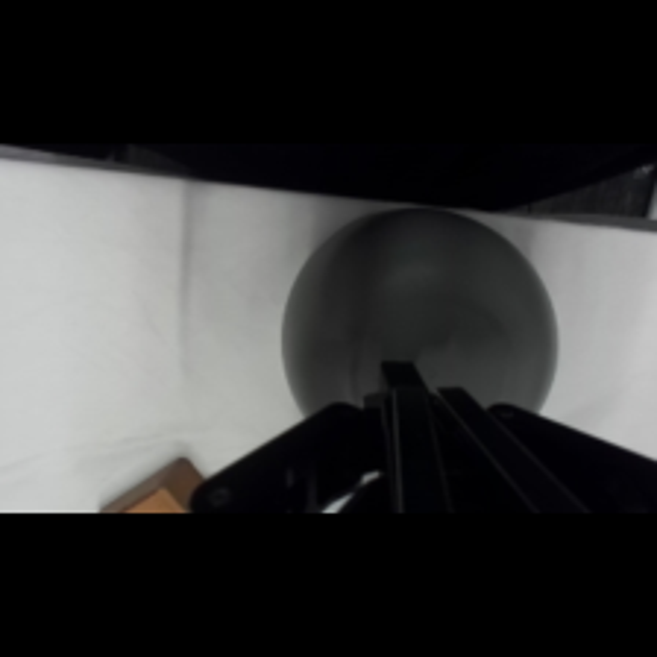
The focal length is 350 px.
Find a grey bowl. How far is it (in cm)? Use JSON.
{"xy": [444, 291], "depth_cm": 17.4}
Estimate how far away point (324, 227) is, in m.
0.225
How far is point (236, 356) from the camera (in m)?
0.244
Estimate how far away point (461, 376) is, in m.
0.171
